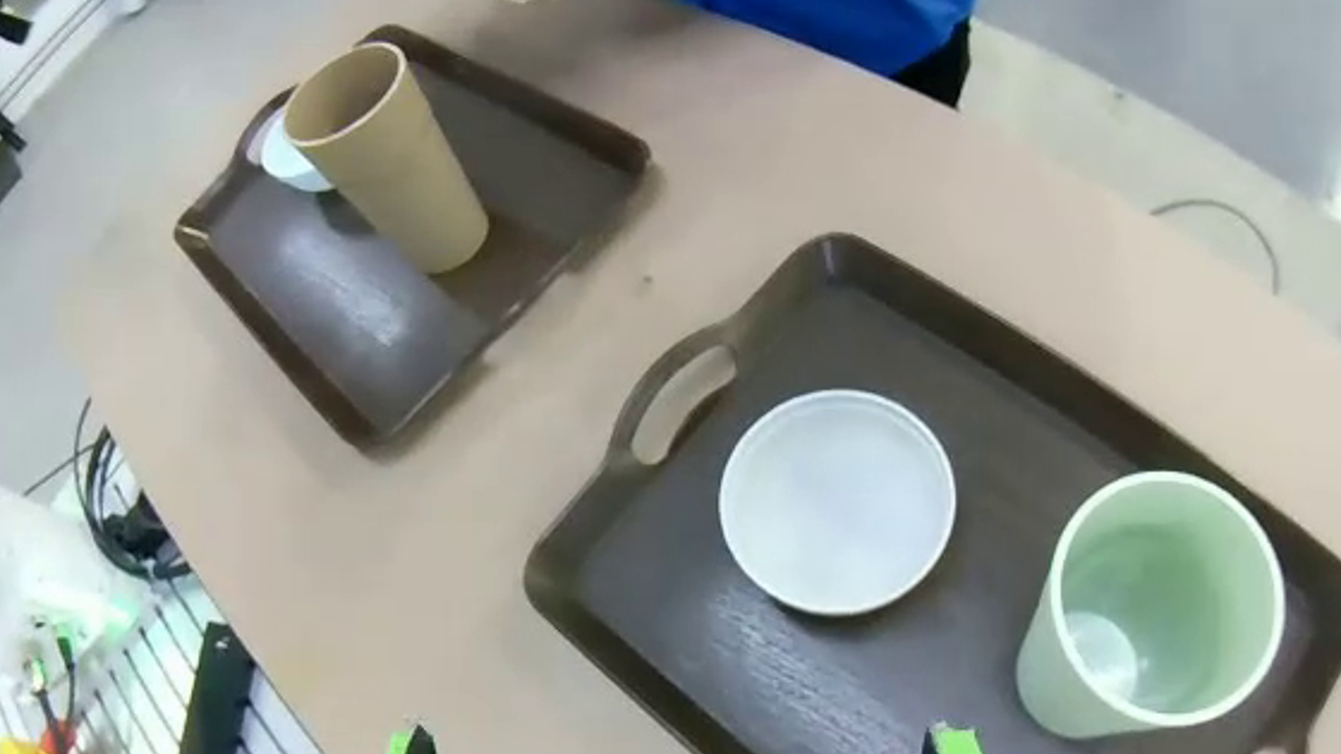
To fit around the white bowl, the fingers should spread 11.5 cm.
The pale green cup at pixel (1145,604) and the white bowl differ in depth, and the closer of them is the pale green cup.
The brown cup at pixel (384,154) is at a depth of 47.0 cm.
